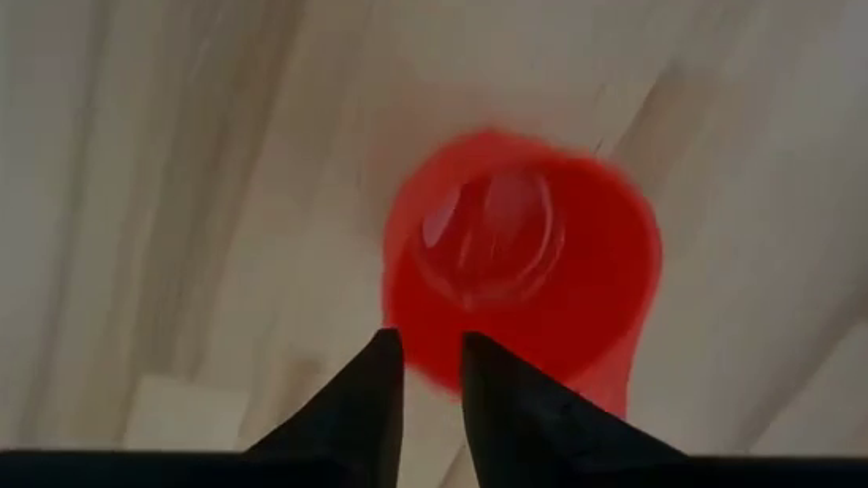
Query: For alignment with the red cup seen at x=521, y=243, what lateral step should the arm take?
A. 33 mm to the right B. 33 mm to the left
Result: A. 33 mm to the right
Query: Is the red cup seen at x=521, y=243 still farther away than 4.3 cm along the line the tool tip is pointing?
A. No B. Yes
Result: B. Yes
